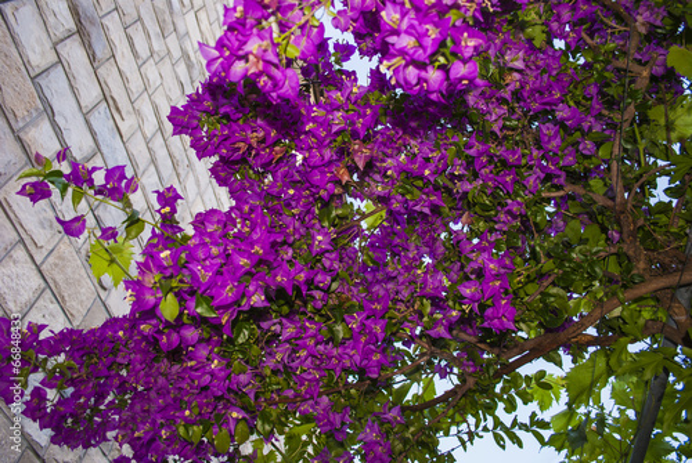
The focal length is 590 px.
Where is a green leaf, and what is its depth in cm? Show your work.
Location: (111, 260)
Edge pixels: (90, 253), (129, 266)
Size in the image = √((129 - 90)² + (266 - 253)²) = 41 px
Physical size ≈ 8.7 cm
Depth = focal length · physical size / size in the image = 590 · 8.7 / 41 = 125.2 cm
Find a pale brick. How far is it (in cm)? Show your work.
Location: (65, 112)
Edge pixels: (47, 71), (87, 158)
Size in the image = √((87 - 47)² + (158 - 71)²) = 96 px
Physical size ≈ 30.4 cm
Depth = focal length · physical size / size in the image = 590 · 30.4 / 96 = 186.8 cm
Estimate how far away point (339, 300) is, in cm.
128.0
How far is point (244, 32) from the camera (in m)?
0.797
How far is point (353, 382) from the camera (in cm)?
136.6
